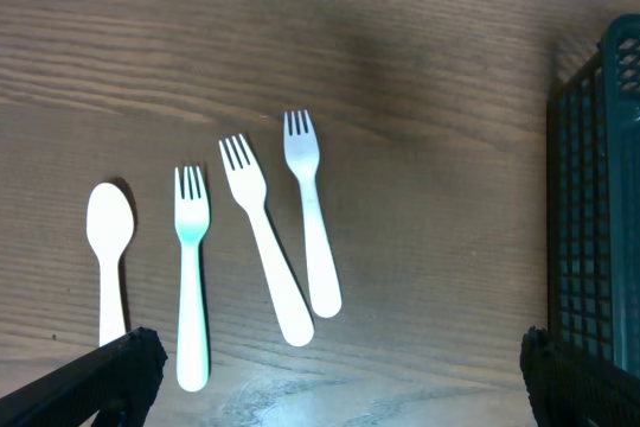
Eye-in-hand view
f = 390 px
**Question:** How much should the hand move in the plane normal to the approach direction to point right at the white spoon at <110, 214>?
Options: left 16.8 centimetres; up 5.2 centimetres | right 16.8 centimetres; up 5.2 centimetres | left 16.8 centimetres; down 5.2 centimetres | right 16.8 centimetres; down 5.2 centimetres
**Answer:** left 16.8 centimetres; down 5.2 centimetres

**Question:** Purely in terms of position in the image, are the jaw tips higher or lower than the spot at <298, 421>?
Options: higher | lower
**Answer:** higher

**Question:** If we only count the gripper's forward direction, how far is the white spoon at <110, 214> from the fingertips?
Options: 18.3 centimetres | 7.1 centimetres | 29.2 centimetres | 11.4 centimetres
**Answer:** 18.3 centimetres

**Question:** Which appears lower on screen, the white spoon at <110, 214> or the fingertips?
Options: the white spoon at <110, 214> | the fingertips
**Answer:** the fingertips

